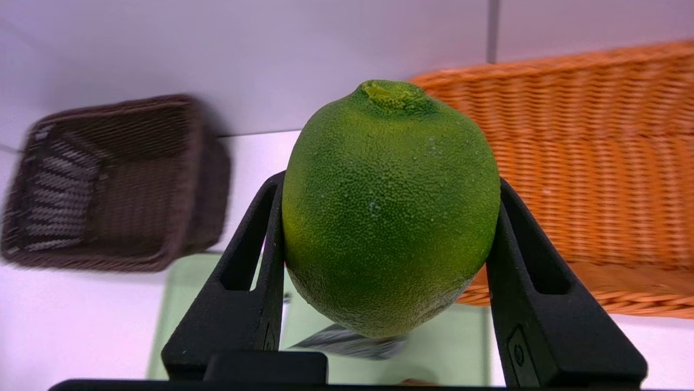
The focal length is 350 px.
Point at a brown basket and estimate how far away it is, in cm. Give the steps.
Pixel: (116, 205)
Endpoints: (15, 176), (227, 187)
Size in pixels = sqrt((227 - 15)**2 + (187 - 176)**2) = 212 px
Physical size ~ 28.9 cm
Distance from the camera = focal length * physical size / size in pixels = 350 * 28.9 / 212 = 47.7 cm
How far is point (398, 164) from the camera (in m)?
0.084
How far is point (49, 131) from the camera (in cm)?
47.0
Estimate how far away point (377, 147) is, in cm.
8.5
